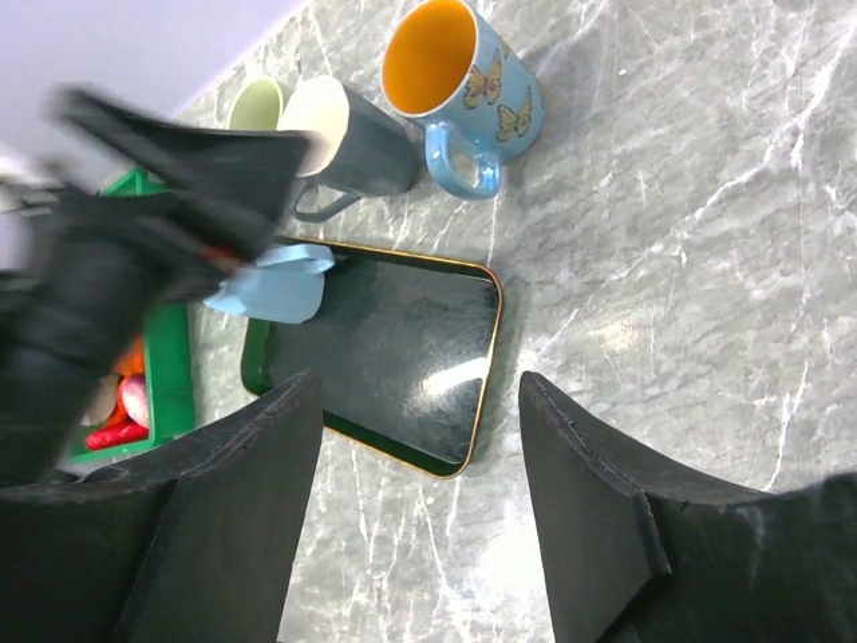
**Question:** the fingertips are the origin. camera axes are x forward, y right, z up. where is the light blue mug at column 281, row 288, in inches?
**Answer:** [14.5, -5.9, 1.9]

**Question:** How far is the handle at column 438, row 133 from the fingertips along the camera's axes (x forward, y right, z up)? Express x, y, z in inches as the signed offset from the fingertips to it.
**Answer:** [8.5, 0.2, 5.8]

